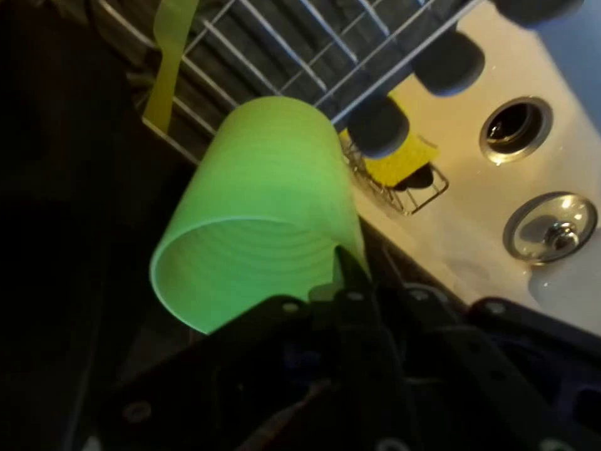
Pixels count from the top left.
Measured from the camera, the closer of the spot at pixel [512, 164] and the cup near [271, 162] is the cup near [271, 162].
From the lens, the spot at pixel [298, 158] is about 180 millimeters away.
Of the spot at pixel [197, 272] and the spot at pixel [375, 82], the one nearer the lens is the spot at pixel [197, 272].
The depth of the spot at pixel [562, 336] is 112 millimeters.
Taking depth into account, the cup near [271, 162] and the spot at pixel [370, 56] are 175 millimeters apart.
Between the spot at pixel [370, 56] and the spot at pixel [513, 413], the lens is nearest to the spot at pixel [513, 413].
